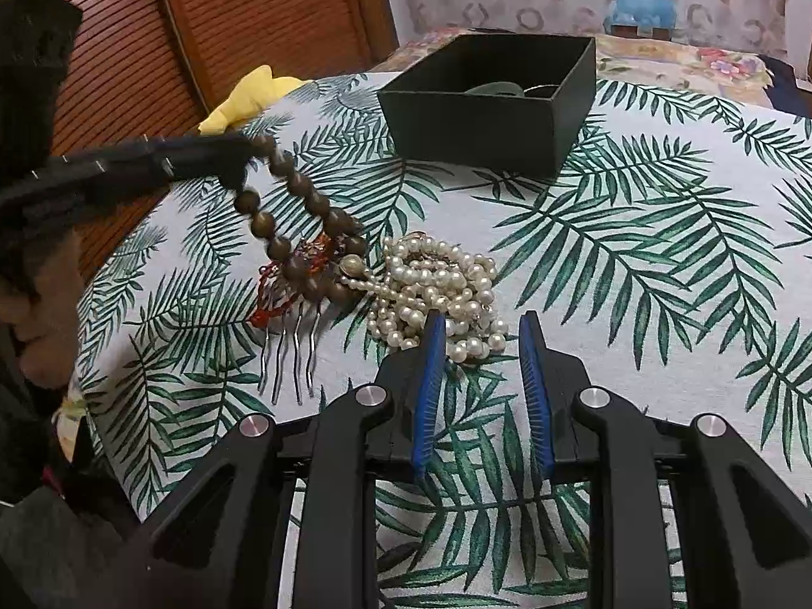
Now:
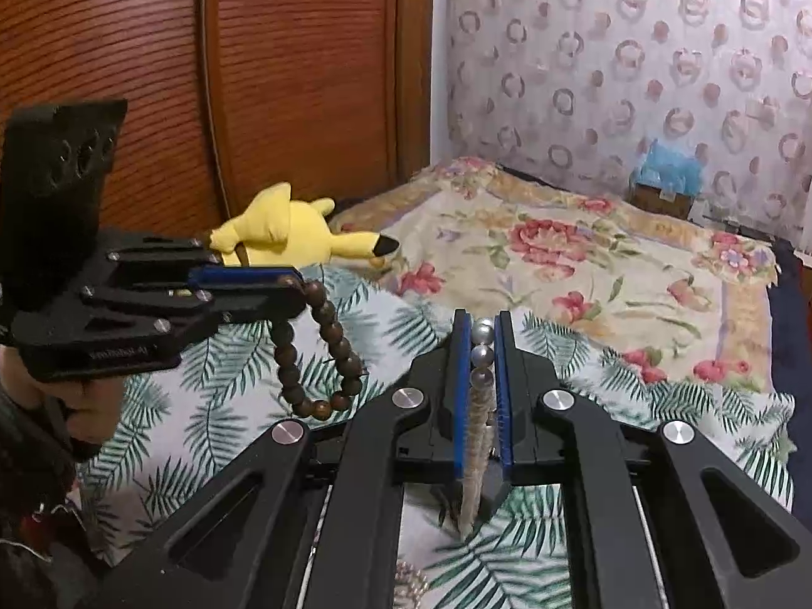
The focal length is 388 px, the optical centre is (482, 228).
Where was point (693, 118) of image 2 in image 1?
out of view
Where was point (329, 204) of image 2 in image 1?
hidden
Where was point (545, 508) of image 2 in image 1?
[616, 160]
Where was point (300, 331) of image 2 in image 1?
[300, 120]
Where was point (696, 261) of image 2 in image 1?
[687, 70]
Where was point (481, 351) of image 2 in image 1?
moved
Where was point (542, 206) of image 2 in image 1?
hidden
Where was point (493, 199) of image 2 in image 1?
hidden
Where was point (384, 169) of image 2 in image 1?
[358, 55]
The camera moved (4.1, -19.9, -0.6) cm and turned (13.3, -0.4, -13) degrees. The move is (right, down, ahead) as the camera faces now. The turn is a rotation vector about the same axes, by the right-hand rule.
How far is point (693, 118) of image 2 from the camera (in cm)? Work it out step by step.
In image 1: out of view, so can't triangulate
Depth ≈ 172.0 cm
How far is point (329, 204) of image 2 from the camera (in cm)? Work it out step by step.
In image 1: hidden, so can't triangulate
Depth ≈ 101.3 cm
